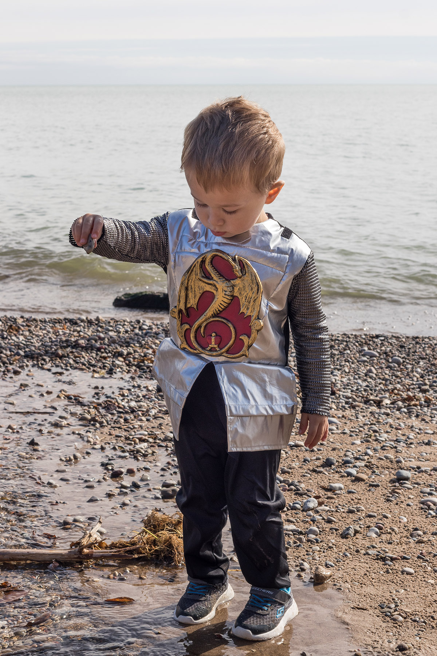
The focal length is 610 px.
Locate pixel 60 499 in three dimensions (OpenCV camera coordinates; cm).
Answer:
(-97, 105, 372)

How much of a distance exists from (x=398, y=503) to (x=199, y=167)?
8.80 ft

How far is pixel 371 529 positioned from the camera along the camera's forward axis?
3555 millimetres

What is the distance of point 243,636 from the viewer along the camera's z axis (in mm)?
2607

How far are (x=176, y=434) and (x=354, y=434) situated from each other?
2.78 m

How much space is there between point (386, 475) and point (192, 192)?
2.83 m

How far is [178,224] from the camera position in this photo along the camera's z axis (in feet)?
8.53

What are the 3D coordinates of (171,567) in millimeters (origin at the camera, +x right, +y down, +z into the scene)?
(-245, 1240, 3143)

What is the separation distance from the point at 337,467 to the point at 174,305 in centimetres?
231

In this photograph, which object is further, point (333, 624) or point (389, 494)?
point (389, 494)

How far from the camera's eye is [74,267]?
13.1 meters

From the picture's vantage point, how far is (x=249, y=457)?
247 centimetres

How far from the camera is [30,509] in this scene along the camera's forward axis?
3588 mm

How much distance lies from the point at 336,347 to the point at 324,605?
5191mm

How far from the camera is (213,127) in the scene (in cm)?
227

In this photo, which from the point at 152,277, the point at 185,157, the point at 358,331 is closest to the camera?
the point at 185,157

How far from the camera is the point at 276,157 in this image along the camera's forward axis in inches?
91.4

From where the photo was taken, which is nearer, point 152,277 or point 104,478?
point 104,478

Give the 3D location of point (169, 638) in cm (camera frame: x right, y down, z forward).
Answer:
(-21, 134, 262)

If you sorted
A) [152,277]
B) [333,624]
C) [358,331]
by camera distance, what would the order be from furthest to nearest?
[152,277]
[358,331]
[333,624]

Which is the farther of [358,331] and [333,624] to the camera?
[358,331]

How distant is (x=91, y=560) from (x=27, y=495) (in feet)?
2.72

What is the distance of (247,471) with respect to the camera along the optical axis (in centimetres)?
247
